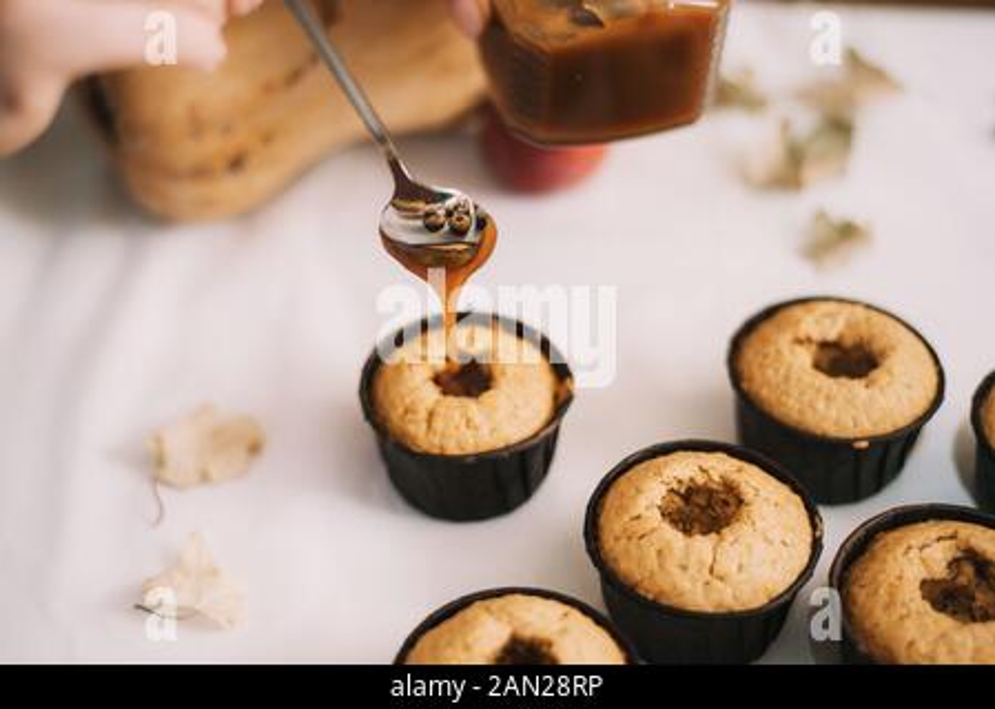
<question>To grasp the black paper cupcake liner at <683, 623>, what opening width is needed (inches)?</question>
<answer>Close to 2.7 in.</answer>
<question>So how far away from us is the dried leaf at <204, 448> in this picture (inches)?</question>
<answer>Depth: 26.9 in.</answer>
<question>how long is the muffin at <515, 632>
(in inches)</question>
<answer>Probably 2.5 in.</answer>
